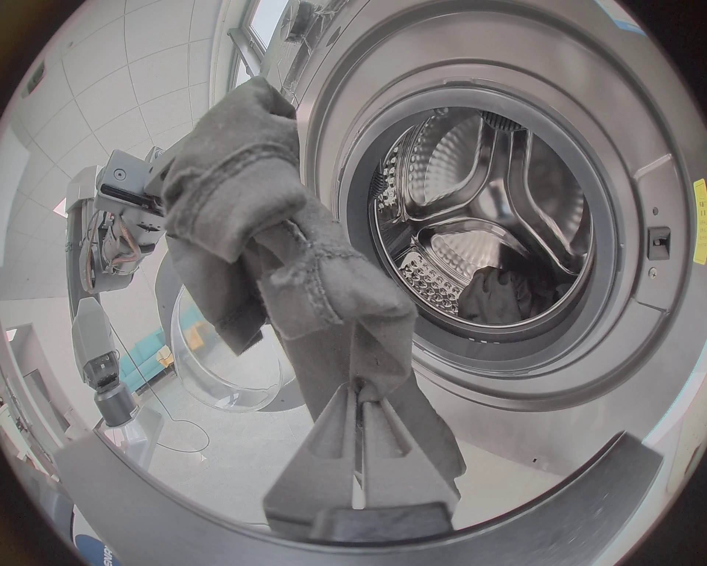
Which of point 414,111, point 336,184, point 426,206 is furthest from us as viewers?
point 426,206

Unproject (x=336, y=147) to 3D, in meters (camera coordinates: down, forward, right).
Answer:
(-0.167, 0.207, -0.022)

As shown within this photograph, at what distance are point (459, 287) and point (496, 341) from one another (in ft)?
0.513

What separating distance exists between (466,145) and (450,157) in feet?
0.148

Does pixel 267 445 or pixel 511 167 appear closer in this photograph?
pixel 511 167

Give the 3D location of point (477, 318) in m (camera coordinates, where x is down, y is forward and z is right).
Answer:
(0.066, 0.310, 0.226)

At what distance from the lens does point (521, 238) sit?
0.317 metres

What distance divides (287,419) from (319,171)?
2.845 feet

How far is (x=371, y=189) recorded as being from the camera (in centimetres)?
26.0

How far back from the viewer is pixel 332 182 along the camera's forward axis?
24.8 centimetres

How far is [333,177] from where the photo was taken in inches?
9.53

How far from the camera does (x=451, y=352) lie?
25.1cm

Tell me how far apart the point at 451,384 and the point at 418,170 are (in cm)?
47.8

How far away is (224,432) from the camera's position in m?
0.632

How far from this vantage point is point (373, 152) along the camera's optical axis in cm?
18.8

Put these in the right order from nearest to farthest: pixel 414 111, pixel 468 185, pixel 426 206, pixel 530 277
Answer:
1. pixel 414 111
2. pixel 530 277
3. pixel 468 185
4. pixel 426 206

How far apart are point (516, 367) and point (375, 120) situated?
0.303 metres

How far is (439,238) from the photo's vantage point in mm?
489

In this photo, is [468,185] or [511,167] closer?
[511,167]

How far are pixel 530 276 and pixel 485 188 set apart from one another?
197mm

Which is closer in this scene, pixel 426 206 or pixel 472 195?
pixel 472 195

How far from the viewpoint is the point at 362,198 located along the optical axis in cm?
26.3

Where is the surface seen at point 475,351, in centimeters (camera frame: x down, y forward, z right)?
(9.9, 23.6, 17.3)
